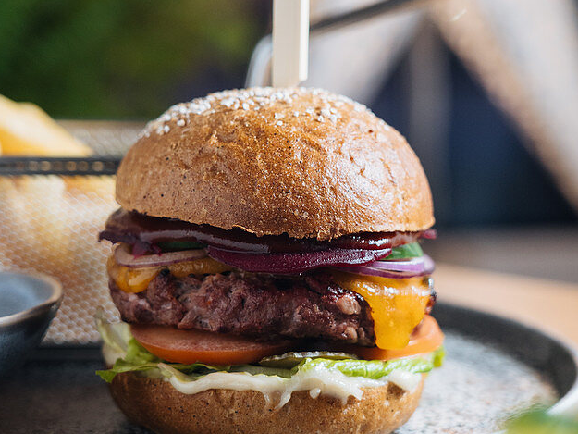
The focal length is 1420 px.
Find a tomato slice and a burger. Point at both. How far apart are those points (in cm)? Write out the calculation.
Tomato slice: at (203, 345), depth ~ 44.5 cm
Burger: at (271, 274), depth ~ 44.0 cm
Gap in the image plane ~ 3.1 cm
Depth gap = 44.5 - 44.0 = 0.5 cm
Distance = sqrt(gap in the image plane**2 + depth gap**2) = sqrt(3.1**2 + 0.5**2) = 3.1 cm
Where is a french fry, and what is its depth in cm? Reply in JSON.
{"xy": [21, 126], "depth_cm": 58.4}
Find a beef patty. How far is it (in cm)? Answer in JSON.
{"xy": [252, 306], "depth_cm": 44.1}
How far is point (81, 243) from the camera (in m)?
0.551
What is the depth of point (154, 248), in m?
0.464
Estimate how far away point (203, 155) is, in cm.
44.3
